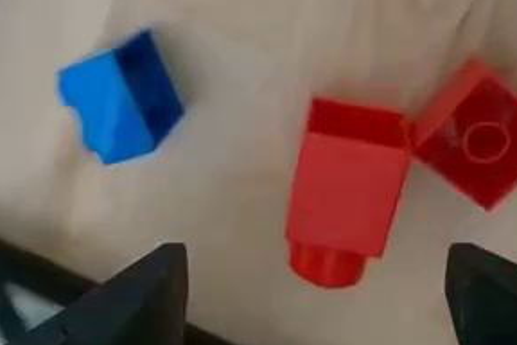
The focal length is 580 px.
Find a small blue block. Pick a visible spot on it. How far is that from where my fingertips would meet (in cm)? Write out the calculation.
Where the fingertips would meet: at (313, 278), depth ≈ 11.0 cm
Small blue block: at (122, 97), depth ≈ 17.0 cm
Ahead = object depth − fingertip depth = 17.0 − 11.0 = 6.0 cm
Right of the fingertips ≈ -5.0 cm
Down from the fingertips ≈ -4.2 cm
Distance = √(ahead² + right² + down²) = √(6.0² + (-5.0)² + (-4.2)²) = 8.9 cm
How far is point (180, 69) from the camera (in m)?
0.196
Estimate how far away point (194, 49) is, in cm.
19.2
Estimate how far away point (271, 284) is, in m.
0.232
